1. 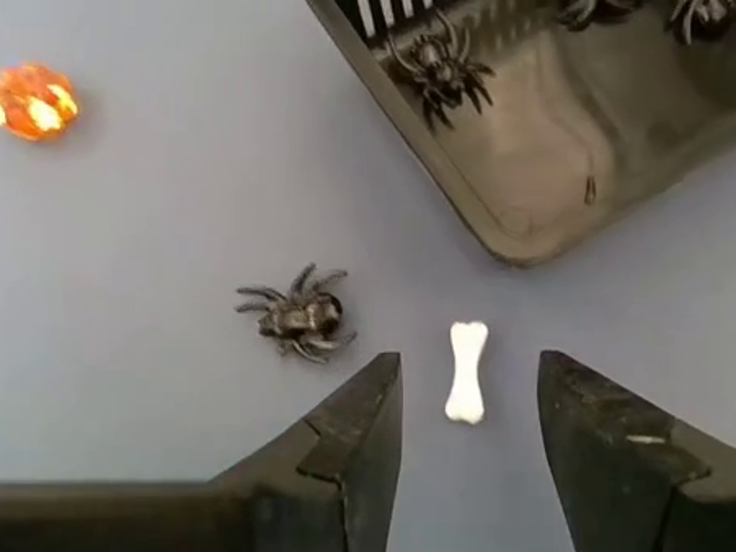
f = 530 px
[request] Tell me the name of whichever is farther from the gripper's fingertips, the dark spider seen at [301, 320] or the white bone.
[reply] The dark spider.
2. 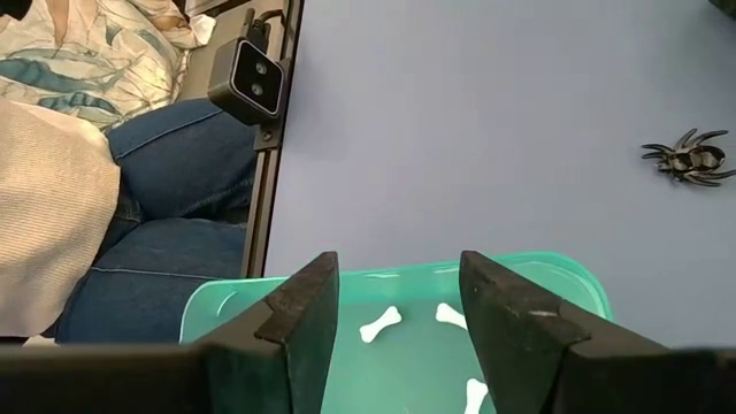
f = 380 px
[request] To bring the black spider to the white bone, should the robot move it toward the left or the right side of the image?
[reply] Left.
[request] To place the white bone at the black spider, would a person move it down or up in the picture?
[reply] Up.
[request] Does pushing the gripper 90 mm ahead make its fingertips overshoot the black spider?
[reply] Yep.
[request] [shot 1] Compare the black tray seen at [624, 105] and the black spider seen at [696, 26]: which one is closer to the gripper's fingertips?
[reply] The black tray.
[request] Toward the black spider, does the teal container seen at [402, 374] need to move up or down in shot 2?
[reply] Up.
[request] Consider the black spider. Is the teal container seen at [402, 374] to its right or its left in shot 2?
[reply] Left.
